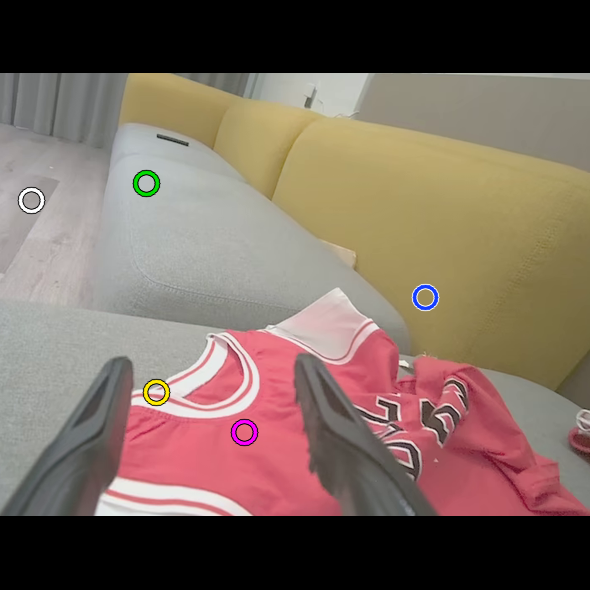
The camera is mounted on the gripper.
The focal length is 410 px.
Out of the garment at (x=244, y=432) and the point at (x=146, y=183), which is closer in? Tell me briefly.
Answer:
The garment at (x=244, y=432) is nearer.
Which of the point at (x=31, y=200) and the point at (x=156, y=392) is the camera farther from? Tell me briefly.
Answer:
The point at (x=31, y=200) sits farther back.
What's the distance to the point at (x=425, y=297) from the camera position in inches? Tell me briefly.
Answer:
Estimated at 35 in.
